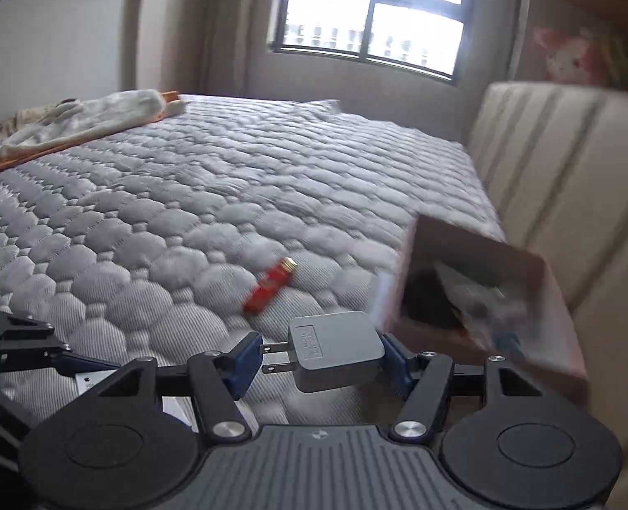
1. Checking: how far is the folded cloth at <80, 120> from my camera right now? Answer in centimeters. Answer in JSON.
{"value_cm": 76.9}
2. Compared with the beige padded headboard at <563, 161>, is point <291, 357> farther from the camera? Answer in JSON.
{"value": false}
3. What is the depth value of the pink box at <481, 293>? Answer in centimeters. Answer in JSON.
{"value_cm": 26.7}
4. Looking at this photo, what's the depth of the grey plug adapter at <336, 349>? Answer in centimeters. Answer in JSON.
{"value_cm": 11.9}
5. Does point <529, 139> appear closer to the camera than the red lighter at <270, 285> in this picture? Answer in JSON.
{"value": false}
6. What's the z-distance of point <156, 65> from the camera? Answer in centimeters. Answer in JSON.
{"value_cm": 166.0}
